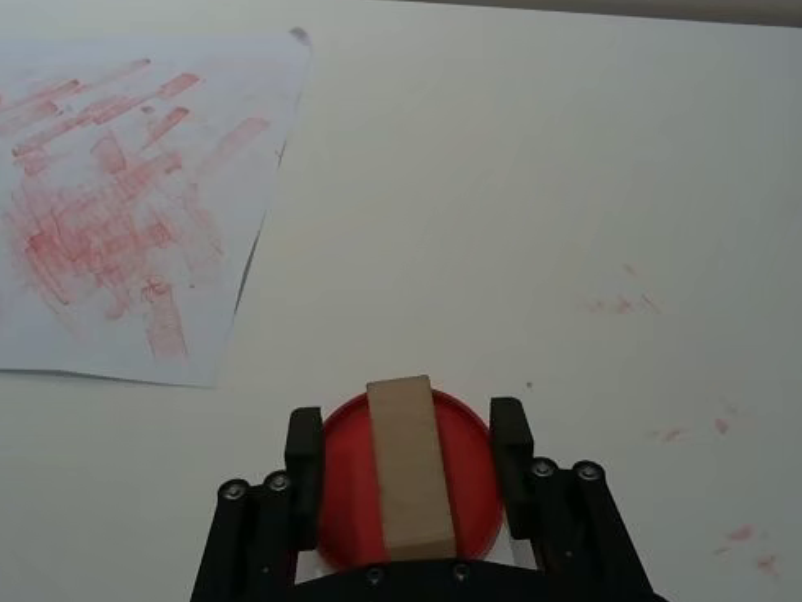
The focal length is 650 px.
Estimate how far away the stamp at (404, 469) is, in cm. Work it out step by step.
Real size ≈ 1.6 cm
Edges: (377, 473), (442, 465)
Size in pixels = √((442 − 377)² + (473 − 465)²) = 65 px
Distance = focal length × real size ÷ size in pixels = 650 × 1.6 ÷ 65 = 16.0 cm
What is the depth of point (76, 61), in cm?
34.0
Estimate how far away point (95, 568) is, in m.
0.201
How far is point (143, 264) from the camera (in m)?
0.268
